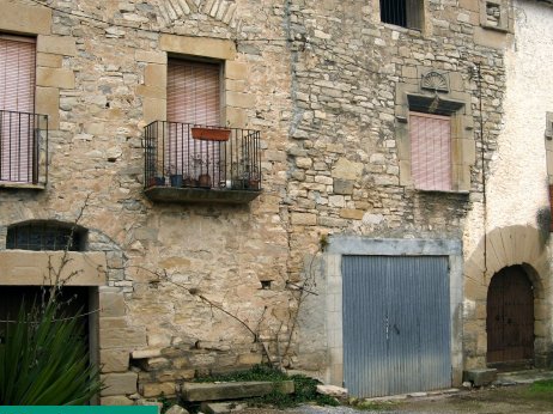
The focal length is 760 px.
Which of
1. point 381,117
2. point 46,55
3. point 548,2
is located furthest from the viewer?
point 548,2

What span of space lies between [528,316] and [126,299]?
6994 mm

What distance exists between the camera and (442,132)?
38.2ft

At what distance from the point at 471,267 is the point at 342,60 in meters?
3.74

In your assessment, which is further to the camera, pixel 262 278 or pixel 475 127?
pixel 475 127

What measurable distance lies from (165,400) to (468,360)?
4904 millimetres

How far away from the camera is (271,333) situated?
9698 mm

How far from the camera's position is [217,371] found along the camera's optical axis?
30.3 ft

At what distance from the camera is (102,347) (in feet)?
28.1

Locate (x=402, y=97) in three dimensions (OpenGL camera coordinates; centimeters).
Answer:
(186, 161, -1106)

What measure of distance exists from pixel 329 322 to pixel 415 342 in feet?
5.28

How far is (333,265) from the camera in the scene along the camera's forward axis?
1020cm

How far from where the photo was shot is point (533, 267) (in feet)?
40.2

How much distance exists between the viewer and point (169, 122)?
8862 mm

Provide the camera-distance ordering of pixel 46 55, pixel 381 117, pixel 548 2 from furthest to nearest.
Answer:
pixel 548 2
pixel 381 117
pixel 46 55

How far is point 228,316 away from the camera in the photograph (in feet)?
30.9

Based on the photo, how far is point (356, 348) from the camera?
1036 cm

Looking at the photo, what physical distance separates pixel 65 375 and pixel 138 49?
5606mm

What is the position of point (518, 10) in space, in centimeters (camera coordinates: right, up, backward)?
(407, 331, -1255)

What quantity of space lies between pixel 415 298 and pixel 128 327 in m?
4.34

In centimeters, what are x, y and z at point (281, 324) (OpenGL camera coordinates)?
(7, -152, -978)

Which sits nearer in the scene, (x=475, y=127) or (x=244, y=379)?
(x=244, y=379)

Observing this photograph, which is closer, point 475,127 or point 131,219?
point 131,219
